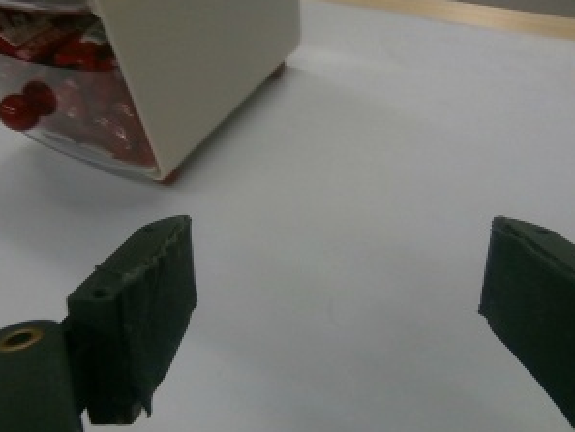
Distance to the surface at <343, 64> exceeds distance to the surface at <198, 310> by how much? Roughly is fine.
approximately 13 cm
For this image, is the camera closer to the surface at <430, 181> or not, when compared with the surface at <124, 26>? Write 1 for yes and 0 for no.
0
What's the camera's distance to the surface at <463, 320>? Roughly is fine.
approximately 18 cm
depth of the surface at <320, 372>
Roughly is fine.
approximately 17 cm
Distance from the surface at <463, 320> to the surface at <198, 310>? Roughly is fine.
approximately 12 cm
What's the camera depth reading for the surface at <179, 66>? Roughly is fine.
approximately 20 cm
